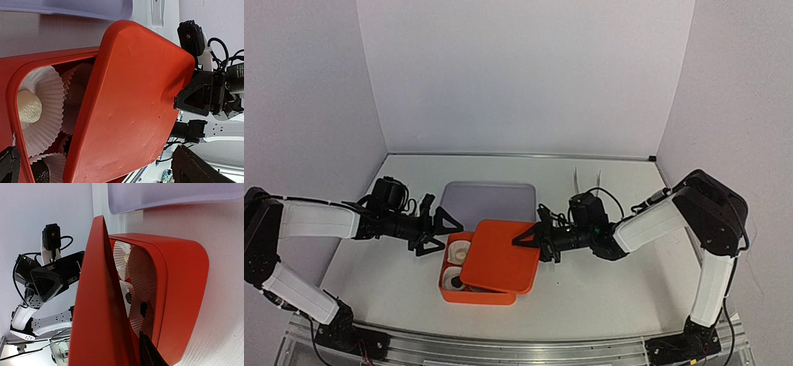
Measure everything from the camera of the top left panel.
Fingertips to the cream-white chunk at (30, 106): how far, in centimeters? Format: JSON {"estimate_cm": 7.8}
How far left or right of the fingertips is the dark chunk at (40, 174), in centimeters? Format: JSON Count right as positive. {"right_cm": -5.7}
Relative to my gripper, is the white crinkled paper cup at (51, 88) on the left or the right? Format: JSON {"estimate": "left"}
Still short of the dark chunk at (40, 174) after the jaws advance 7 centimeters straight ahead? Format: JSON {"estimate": false}
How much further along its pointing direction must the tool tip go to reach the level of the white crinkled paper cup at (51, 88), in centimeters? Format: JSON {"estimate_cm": 7.3}
